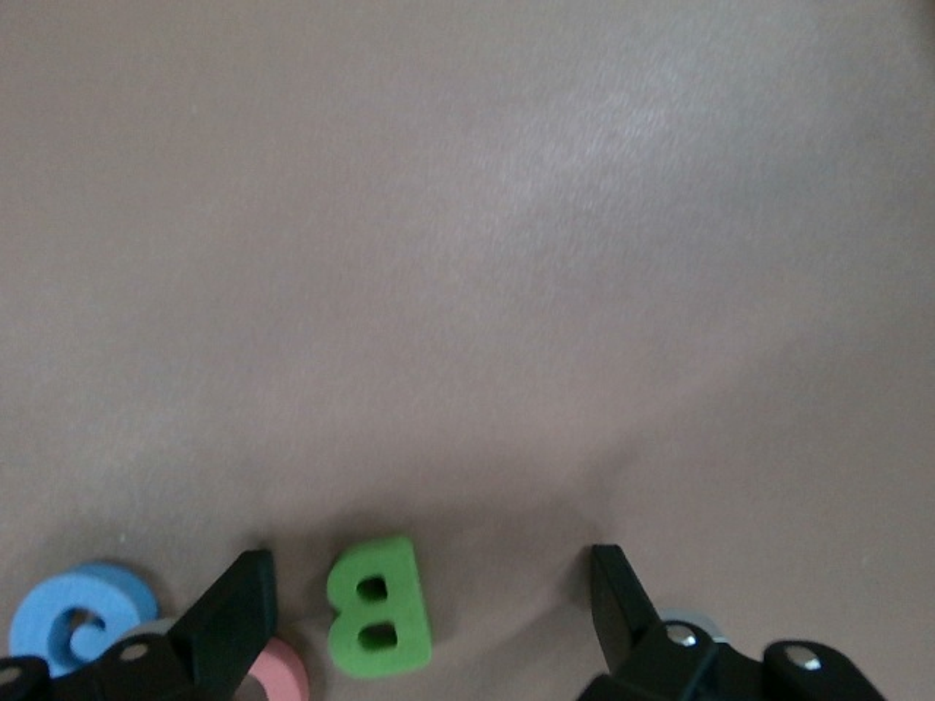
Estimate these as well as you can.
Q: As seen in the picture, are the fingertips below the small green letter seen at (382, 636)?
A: No.
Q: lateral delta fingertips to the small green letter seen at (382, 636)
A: Left by 1.2 centimeters.
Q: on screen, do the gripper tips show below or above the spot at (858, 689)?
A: Above.
